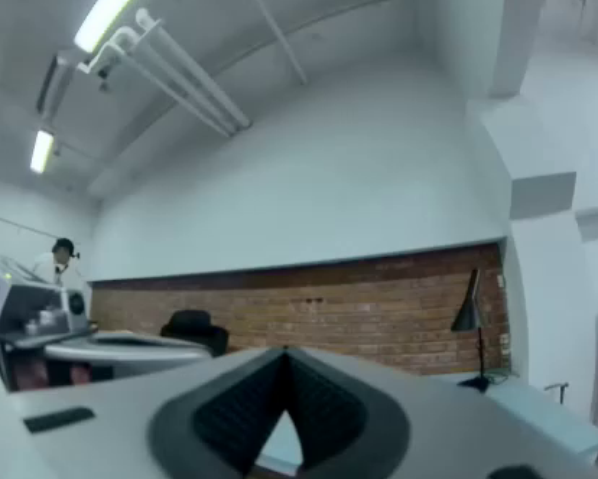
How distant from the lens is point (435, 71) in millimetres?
1169

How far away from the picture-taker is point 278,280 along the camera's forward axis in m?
1.412

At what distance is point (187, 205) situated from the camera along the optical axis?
6.181 ft

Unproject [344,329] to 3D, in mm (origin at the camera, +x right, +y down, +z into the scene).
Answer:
(256, 504, 1151)

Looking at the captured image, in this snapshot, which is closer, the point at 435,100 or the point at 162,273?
the point at 435,100

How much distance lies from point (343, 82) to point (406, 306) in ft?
5.453

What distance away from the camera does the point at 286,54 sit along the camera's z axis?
4.836 ft

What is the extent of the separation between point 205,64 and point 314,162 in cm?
140.2

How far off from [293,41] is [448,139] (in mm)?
1411

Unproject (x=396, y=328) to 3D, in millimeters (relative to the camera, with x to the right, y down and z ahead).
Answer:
(512, 463, 1039)

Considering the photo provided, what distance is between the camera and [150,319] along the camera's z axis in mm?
1914

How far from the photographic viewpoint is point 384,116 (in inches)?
49.34

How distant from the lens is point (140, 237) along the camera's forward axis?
217.5 centimetres

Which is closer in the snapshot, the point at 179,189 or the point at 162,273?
the point at 162,273

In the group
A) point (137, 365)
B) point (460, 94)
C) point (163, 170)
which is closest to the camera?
point (137, 365)

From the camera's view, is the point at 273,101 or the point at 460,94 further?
the point at 273,101

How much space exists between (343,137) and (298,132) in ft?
1.225

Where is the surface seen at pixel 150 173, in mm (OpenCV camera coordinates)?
(-1986, -893, 2511)

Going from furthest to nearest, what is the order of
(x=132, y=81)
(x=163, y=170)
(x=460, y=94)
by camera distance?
(x=163, y=170)
(x=132, y=81)
(x=460, y=94)

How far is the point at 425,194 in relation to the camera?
1034 millimetres

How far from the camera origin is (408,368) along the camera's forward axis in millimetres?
952

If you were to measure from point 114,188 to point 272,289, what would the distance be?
12.361 feet

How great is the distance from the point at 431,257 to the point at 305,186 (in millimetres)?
846
